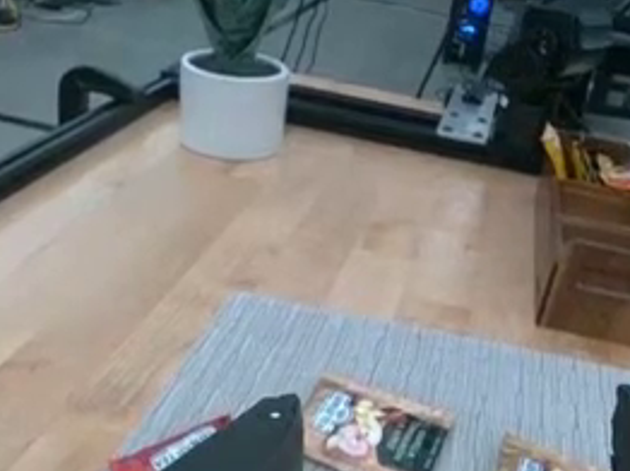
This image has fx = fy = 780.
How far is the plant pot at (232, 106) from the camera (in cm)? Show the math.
Actual size ≈ 8.9 cm
Edges: (182, 102), (285, 111)
Size in pixels = sqrt((285 - 182)^2 + (111 - 102)^2) = 103 px
Distance from the camera = focal length * actual size / size in pixels = 780 * 8.9 / 103 = 67.4 cm
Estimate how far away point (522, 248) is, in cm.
61.0
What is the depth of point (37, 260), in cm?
49.5
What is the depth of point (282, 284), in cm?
51.2
